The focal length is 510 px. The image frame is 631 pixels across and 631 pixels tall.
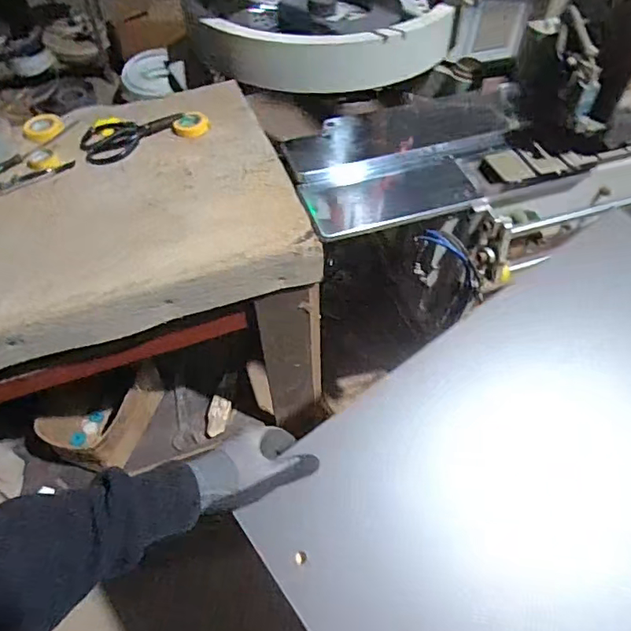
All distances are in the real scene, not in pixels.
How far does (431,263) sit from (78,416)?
92.7cm

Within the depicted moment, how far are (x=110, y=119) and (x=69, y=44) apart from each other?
6.193ft

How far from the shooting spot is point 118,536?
445mm

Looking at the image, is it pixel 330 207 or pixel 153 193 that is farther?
pixel 330 207

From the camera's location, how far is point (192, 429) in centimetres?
126.2

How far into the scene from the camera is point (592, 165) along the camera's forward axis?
0.902 m

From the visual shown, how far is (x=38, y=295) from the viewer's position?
730mm

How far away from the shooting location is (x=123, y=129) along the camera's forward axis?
95.7 centimetres

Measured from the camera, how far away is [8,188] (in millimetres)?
863

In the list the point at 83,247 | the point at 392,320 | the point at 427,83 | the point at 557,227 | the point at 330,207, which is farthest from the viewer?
the point at 392,320

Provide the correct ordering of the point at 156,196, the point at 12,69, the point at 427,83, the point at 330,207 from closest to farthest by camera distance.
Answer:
the point at 156,196 < the point at 427,83 < the point at 330,207 < the point at 12,69

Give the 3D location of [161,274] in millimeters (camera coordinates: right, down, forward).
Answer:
(-225, -60, 752)

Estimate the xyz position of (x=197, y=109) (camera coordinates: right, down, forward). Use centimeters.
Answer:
(-22.7, -39.7, 99.1)

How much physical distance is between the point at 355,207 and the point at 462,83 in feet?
1.241

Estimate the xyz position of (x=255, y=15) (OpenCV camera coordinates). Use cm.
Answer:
(-14.2, -70.6, 121.0)

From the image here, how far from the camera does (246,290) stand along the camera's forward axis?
823 mm

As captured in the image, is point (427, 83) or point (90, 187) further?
point (427, 83)

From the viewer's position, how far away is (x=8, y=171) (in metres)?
0.882

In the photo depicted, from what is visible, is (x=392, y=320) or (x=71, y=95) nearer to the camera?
(x=392, y=320)

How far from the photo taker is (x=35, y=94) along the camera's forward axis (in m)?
2.405

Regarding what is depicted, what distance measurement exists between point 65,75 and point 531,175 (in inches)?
93.00

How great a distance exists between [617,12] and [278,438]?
35.20 inches

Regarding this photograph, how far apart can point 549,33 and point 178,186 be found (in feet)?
2.391
